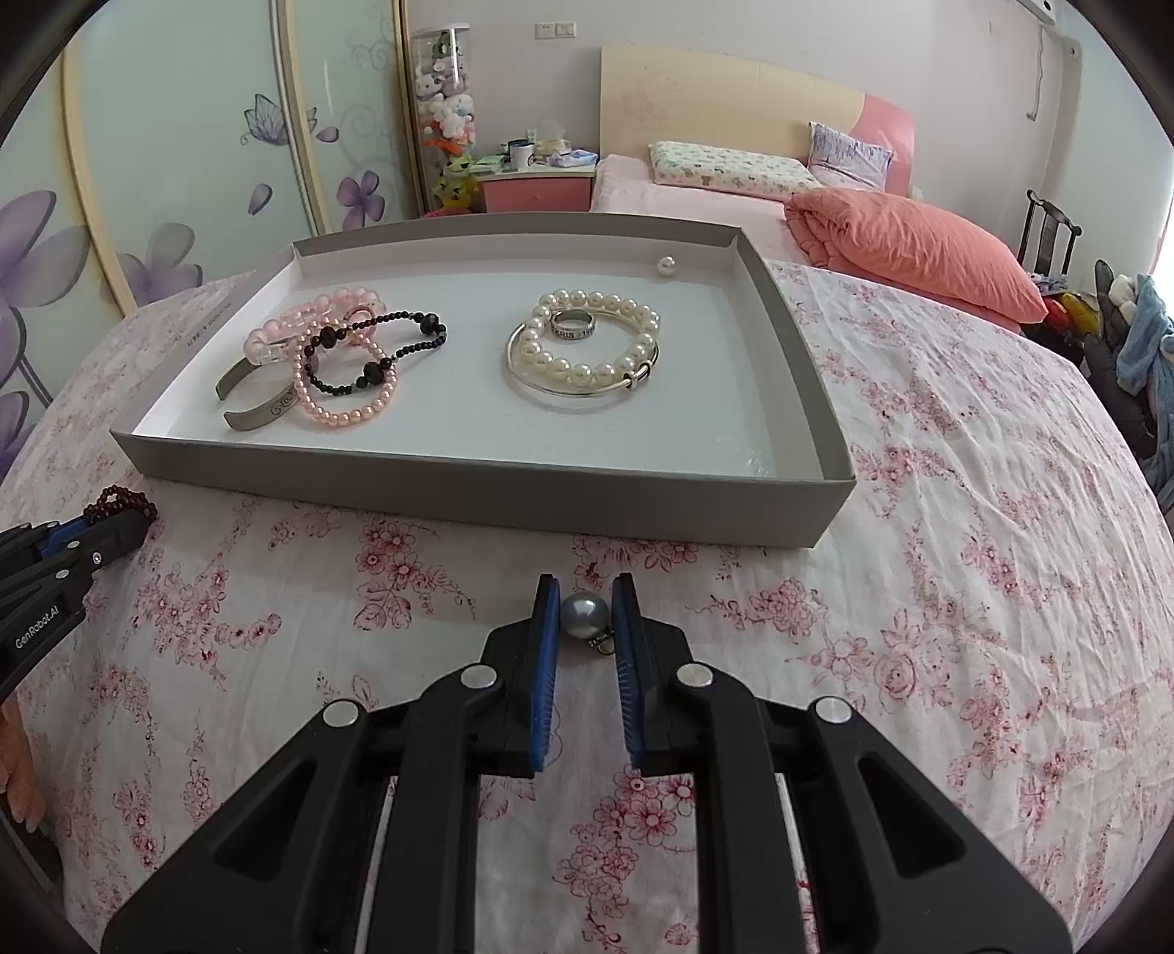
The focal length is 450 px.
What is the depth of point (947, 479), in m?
0.158
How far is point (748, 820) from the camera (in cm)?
4.5
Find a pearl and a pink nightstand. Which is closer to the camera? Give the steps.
Pearl: at (585, 617), depth ≈ 12.0 cm
Pink nightstand: at (544, 187), depth ≈ 154.3 cm
Depths: 12.0 < 154.3
Closer to the camera: pearl
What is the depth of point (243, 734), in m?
0.093
